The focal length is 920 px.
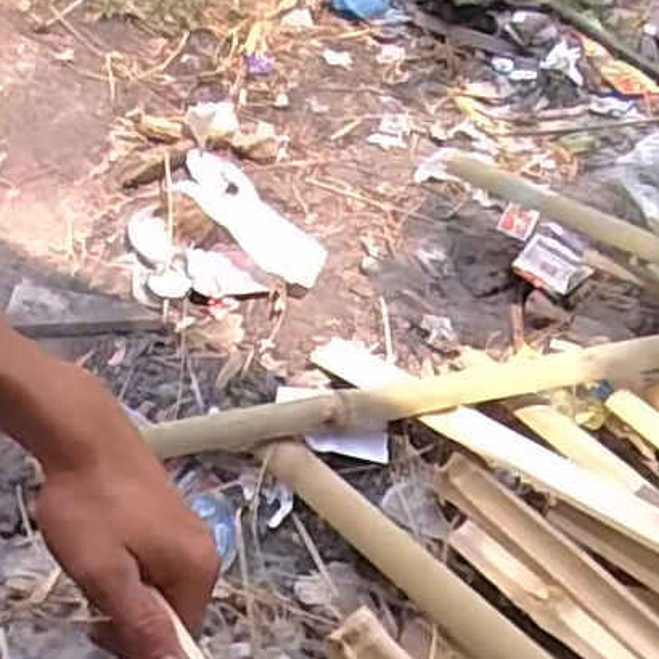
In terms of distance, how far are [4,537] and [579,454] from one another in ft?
1.621

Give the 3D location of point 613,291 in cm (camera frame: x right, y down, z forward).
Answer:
(30.7, -4.2, 100.6)

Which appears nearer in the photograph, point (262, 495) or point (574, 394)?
point (262, 495)

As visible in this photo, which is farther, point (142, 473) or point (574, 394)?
point (574, 394)

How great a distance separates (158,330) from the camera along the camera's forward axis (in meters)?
0.903

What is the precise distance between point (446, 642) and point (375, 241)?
1.434 feet

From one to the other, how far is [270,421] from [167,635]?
0.407 metres

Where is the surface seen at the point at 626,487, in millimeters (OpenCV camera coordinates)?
(250, 132, 797)

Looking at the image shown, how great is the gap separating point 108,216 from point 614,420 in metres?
0.560

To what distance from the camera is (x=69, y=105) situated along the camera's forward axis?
1069mm

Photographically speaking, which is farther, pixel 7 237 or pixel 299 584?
pixel 7 237

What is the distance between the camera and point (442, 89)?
1210 mm

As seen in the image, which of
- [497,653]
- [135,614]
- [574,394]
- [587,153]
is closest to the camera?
[135,614]

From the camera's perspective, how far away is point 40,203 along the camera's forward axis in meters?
0.991

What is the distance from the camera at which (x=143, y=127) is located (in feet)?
3.491

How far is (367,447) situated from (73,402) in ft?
1.388

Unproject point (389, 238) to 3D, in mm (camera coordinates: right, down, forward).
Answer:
(67, -101, 1019)

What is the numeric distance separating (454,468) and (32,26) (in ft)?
2.562

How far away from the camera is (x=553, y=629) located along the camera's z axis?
72.7 centimetres

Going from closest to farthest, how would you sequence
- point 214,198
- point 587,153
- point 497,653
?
point 497,653
point 214,198
point 587,153

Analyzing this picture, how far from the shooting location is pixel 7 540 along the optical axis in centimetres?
76.8

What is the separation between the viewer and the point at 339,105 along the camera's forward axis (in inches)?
45.58

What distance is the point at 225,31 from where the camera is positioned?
1.187 meters
